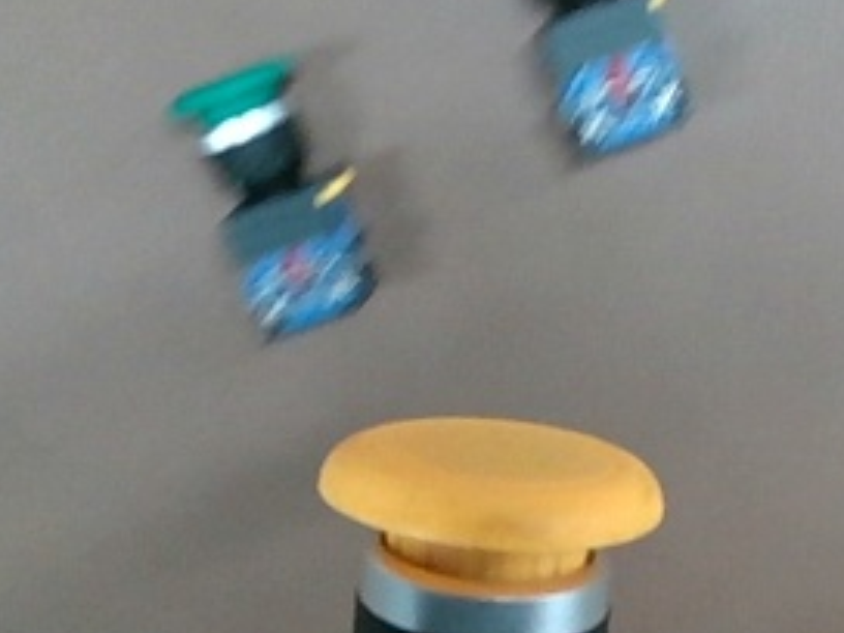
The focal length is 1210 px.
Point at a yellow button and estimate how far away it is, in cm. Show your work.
Location: (488, 501)
Edges: (324, 471), (655, 526)
Span in pixels = √((655 − 324)² + (526 − 471)²) = 336 px
Physical span ≈ 4.0 cm
Depth = focal length × physical span ÷ span in pixels = 1210 × 4.0 ÷ 336 = 14.4 cm
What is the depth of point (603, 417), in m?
0.400
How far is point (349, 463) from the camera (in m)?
0.143
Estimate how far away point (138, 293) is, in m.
0.393
